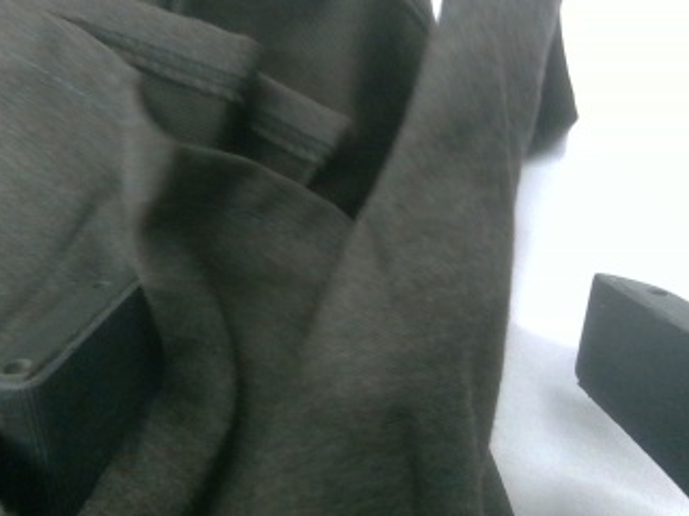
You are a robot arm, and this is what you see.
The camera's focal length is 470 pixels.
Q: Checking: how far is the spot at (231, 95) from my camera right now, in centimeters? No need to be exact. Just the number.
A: 12
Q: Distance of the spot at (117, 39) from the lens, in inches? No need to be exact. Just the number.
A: 5
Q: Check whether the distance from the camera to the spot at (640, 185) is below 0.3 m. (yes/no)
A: yes
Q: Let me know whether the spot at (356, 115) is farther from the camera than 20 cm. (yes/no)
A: no
